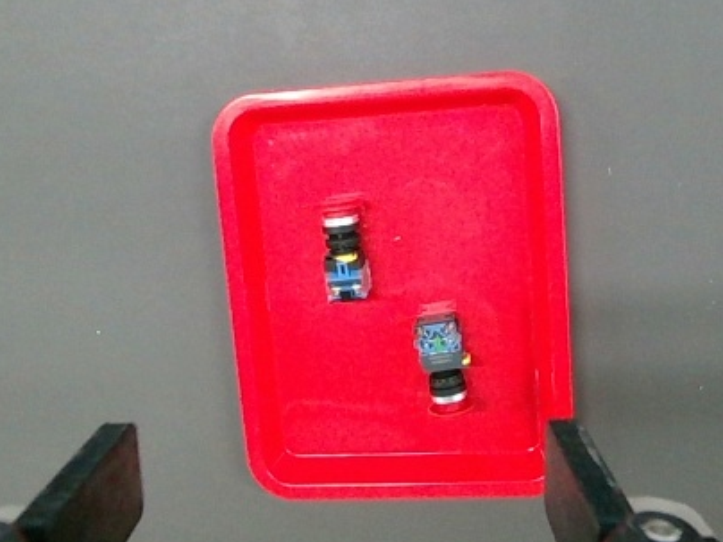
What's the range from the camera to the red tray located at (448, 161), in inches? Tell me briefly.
The red tray located at (448, 161) has a depth from the camera of 21.6in.

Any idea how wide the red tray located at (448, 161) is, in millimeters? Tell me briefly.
The red tray located at (448, 161) is approximately 266mm in width.

